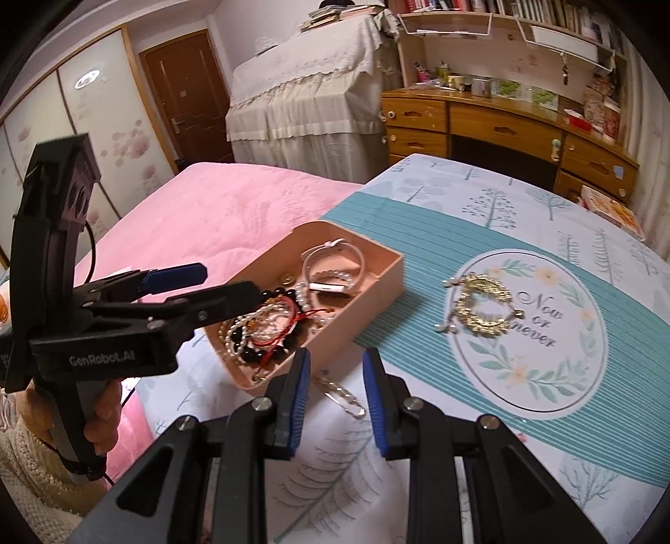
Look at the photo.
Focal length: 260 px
(1) Identify the one closer to the camera: point (478, 483) or the pearl pin @ (341, 393).
Solution: point (478, 483)
(2) Check if point (414, 163) is closer to camera than the tray @ (356, 301).
Solution: no
(3) Estimate, in the real 3D scene, the distance from the pearl pin @ (341, 393) to the tray @ (356, 301). No need to be exact.
Solution: 8 cm
(4) Depth check: which is nearer the camera, point (219, 183) or point (144, 422)?
Solution: point (144, 422)
(5) the depth at point (431, 327)? No need to be exact.
Solution: 22 cm
(6) Please report the distance between the lens and point (206, 153). No need to be exact.
Solution: 250 cm
(7) How distant is point (431, 327) from point (478, 483)? No need to be exact.
Solution: 18 cm
(8) Let me know the depth of point (215, 134). No need to be exact.
Solution: 246 cm
